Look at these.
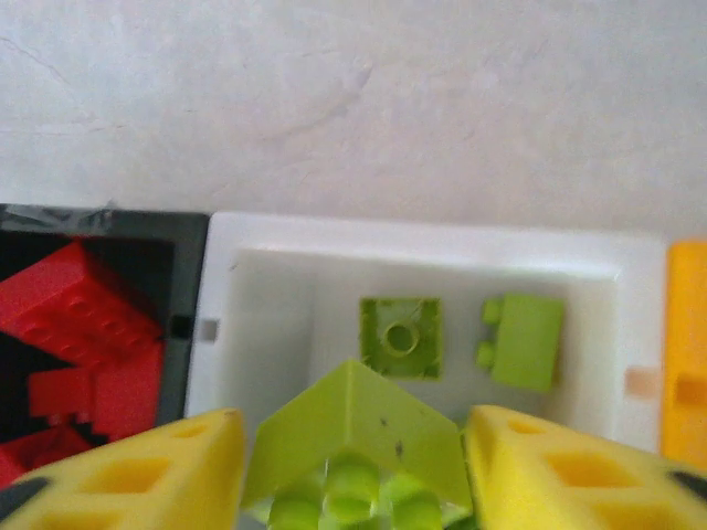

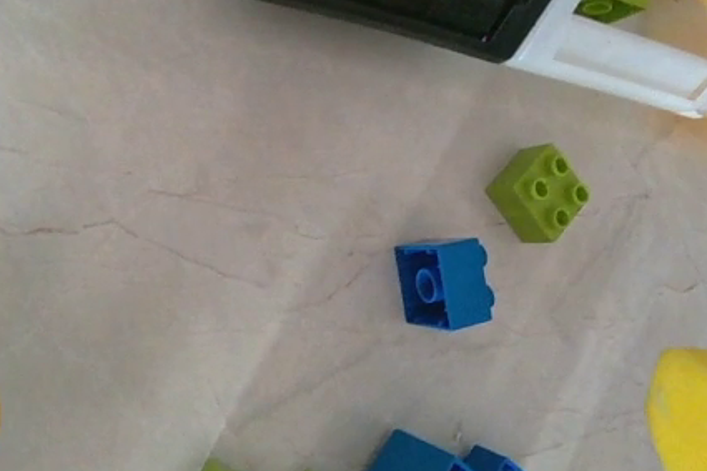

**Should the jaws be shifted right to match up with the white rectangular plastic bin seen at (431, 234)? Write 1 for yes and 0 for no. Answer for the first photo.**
1

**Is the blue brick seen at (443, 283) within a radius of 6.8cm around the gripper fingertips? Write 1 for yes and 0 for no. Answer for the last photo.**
0

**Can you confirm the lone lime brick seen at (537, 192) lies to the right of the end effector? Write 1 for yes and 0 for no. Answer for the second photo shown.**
1

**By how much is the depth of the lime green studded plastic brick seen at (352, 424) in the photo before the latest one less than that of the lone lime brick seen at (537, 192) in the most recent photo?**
20.6cm.

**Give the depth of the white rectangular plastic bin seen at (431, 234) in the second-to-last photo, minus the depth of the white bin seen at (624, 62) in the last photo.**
-16.9cm.

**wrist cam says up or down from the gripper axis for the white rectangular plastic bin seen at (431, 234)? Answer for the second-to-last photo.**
Up.

